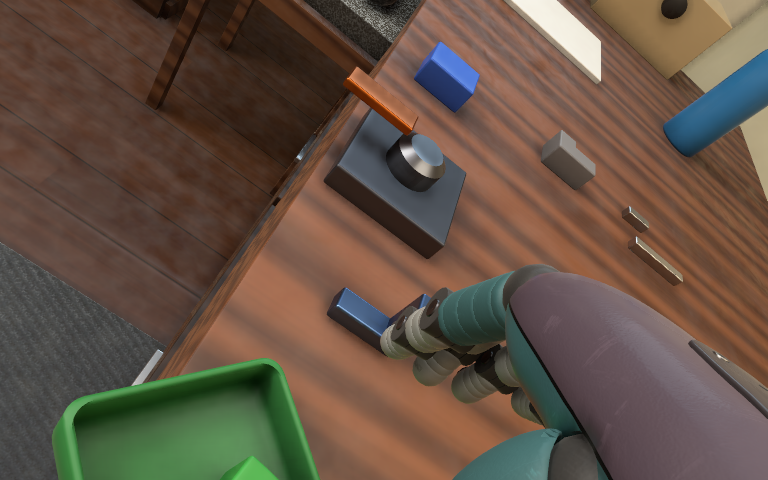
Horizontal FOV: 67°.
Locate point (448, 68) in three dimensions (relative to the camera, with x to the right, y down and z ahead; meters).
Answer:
(0.063, -0.168, 0.565)

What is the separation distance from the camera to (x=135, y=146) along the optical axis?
130.0 centimetres

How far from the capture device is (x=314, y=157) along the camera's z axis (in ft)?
2.73

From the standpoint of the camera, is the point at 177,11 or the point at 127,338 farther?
the point at 177,11

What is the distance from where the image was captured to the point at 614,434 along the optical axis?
8.6 centimetres

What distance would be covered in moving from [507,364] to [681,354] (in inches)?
4.28

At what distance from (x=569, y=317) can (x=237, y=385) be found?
0.725 feet

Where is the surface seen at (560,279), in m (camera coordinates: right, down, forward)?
(0.039, 0.009, 0.128)

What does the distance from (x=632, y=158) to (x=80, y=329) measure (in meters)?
0.94

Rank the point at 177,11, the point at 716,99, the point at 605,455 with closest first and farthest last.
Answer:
the point at 605,455 → the point at 716,99 → the point at 177,11

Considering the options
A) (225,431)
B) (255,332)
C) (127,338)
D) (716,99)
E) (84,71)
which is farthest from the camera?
(84,71)

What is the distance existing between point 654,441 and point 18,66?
4.828 ft

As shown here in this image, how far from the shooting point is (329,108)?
178.7cm

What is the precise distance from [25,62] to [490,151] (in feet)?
3.75

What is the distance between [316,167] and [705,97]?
2.505 ft

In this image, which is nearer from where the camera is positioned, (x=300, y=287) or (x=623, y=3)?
(x=300, y=287)

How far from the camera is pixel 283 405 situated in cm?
28.4

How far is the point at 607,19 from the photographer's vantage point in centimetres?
112.3

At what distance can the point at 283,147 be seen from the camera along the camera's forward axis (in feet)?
5.17

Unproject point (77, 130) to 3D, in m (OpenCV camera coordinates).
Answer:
(-0.656, -0.234, 1.236)

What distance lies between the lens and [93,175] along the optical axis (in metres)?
1.20

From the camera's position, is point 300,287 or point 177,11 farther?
point 177,11

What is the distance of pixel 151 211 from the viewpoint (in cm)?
123.5
